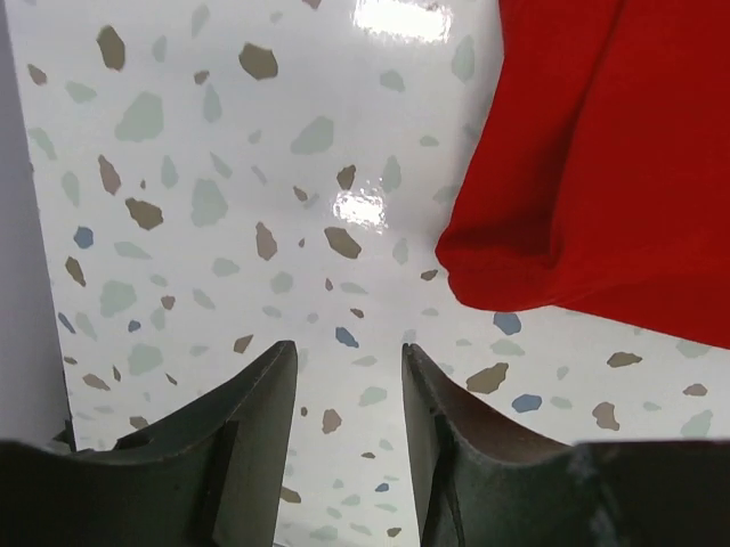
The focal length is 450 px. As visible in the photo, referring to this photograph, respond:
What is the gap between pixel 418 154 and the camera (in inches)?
7.94

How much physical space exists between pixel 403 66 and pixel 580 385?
179mm

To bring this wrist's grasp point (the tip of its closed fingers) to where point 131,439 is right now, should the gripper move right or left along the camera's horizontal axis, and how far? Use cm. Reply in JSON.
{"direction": "left", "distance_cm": 3.2}

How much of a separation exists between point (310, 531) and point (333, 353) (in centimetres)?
15.8

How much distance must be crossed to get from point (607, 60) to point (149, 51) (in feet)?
0.658

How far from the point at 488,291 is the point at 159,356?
21.2cm

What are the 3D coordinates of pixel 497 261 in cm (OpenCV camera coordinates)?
(5.7, -0.7, 20.2)

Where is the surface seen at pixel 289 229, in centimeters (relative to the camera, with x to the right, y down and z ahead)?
(-4.3, -2.5, 23.0)

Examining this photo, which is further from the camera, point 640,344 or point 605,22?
point 640,344

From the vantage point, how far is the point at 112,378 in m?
0.304

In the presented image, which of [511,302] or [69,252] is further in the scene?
[69,252]

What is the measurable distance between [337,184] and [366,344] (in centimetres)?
9.0

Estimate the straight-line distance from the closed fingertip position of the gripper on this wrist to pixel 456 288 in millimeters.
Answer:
85

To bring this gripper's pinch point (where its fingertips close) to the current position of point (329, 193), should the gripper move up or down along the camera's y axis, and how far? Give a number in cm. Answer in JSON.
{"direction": "up", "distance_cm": 6.6}

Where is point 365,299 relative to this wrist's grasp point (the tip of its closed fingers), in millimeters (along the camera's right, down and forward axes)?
(5, -13, 89)

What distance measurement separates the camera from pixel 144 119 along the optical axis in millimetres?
223

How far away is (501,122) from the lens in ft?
0.594

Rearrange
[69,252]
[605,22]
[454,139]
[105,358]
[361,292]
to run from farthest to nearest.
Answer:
[105,358]
[69,252]
[361,292]
[454,139]
[605,22]

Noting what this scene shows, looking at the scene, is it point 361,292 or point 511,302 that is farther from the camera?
point 361,292

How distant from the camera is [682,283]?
7.62 inches

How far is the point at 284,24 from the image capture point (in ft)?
0.630

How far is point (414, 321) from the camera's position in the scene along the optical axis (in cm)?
23.6

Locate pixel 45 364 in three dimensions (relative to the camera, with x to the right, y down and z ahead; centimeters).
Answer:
(-24.4, 6.5, 32.8)

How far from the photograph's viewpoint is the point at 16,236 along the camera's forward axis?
0.913 ft

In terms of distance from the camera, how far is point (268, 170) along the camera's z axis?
0.722 feet

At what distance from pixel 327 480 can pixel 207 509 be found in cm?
25.4

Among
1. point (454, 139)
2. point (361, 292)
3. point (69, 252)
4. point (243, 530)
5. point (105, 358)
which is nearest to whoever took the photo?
point (243, 530)
